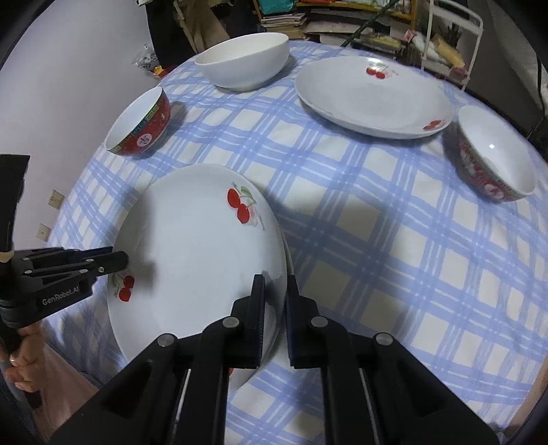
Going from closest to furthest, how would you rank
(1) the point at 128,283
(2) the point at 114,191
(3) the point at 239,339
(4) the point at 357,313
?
1. (3) the point at 239,339
2. (4) the point at 357,313
3. (1) the point at 128,283
4. (2) the point at 114,191

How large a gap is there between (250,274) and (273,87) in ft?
0.745

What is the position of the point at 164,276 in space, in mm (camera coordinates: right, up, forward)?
(-98, -44, 169)

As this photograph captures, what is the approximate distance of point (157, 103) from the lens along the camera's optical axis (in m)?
0.192

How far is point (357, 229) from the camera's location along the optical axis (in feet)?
0.509

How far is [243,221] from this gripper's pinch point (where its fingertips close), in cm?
5.2

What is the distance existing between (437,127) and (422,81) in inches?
4.15

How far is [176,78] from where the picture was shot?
332 mm

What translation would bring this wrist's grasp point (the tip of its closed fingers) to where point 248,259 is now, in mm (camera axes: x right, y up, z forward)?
(-19, 13, 20)

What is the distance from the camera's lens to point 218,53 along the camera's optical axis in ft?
0.794

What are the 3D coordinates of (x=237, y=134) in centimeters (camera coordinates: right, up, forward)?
(-3.8, 9.9, 20.8)

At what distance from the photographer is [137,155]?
249 millimetres

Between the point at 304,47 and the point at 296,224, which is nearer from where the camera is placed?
the point at 296,224

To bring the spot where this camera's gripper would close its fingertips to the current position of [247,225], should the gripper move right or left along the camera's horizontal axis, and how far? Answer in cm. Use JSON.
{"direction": "left", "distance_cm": 1.9}

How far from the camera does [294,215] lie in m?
0.170

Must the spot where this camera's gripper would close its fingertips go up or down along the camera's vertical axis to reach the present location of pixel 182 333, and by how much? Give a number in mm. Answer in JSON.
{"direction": "down", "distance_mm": 53}

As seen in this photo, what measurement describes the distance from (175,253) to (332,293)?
0.439 ft

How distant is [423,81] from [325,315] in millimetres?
305

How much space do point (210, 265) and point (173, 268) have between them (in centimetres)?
3.9

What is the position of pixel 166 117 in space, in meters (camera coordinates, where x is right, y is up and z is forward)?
(-0.136, 0.141, 0.219)

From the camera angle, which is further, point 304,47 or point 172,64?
point 172,64

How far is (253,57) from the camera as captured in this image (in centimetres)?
18.6

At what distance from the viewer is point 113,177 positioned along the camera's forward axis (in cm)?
25.1

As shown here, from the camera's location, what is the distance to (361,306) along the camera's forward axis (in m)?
0.138

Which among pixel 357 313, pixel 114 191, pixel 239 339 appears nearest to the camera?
pixel 239 339

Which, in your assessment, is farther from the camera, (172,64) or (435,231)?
(172,64)

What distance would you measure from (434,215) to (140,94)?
4.445 feet
